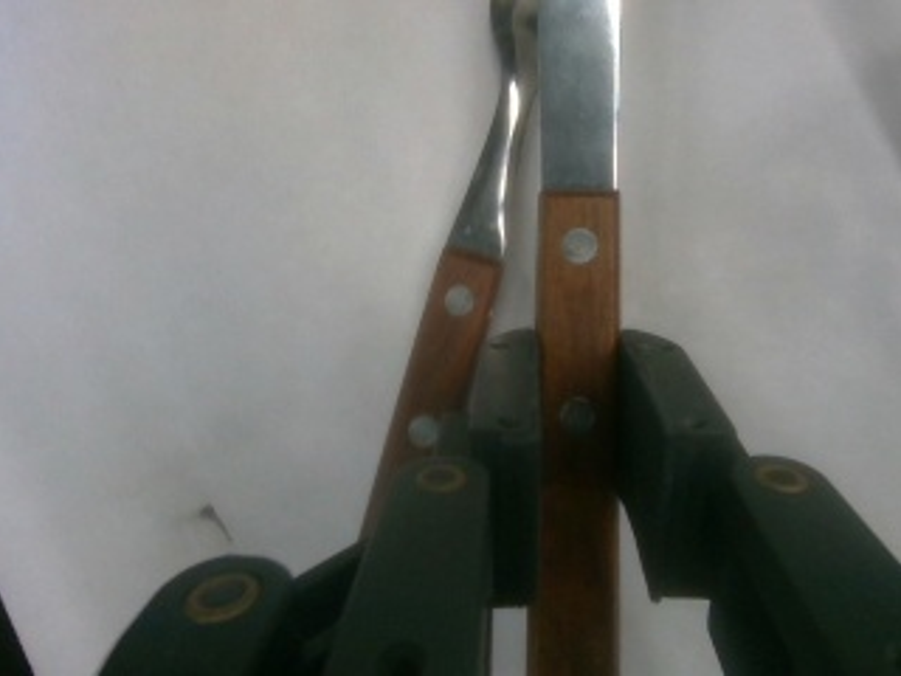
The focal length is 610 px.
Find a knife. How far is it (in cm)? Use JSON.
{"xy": [575, 606], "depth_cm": 8.6}
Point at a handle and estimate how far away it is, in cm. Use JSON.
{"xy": [454, 319], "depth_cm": 12.5}
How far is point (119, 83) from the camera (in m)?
0.133
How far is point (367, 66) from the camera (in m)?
0.136
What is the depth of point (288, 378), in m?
0.132
